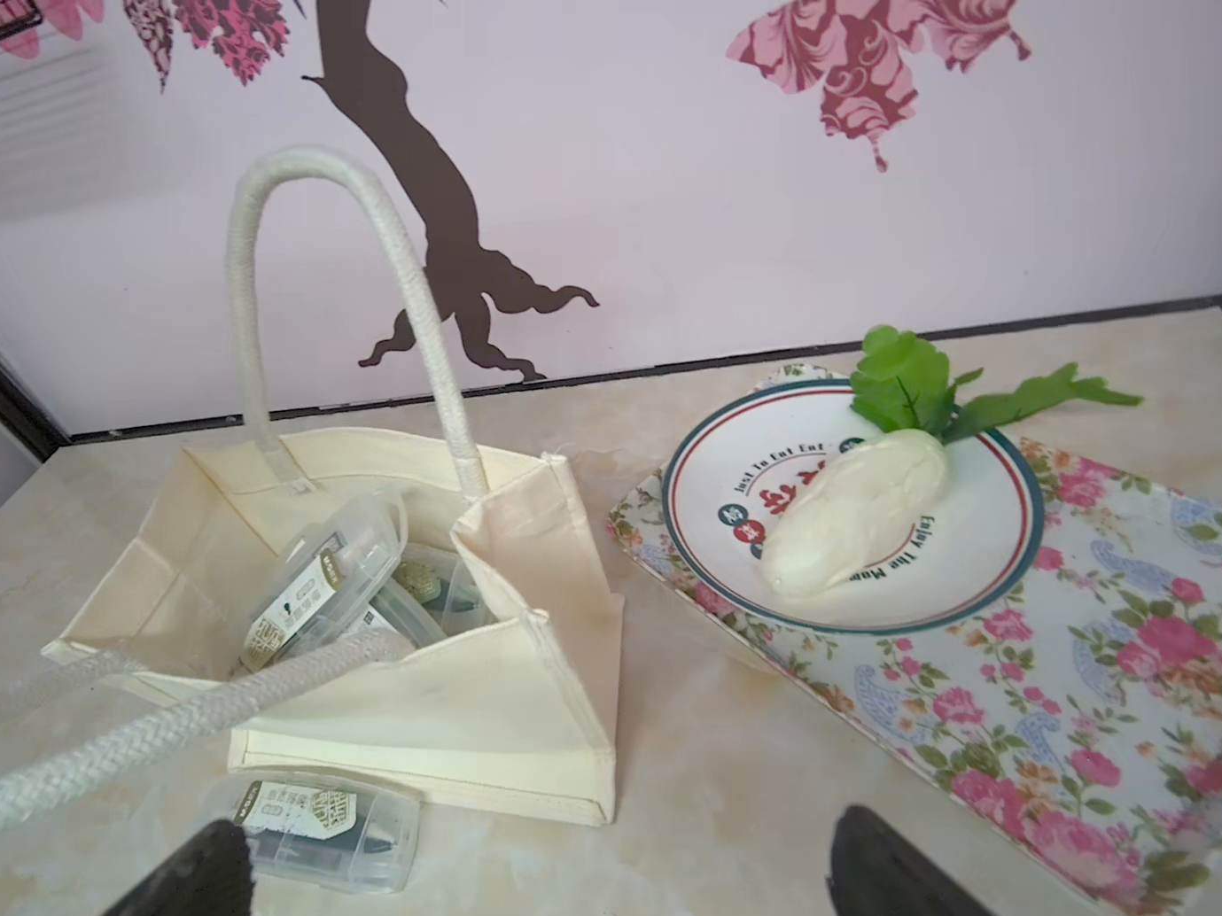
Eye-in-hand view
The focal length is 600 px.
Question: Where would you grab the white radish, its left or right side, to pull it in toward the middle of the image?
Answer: left

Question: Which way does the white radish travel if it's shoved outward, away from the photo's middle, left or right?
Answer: right

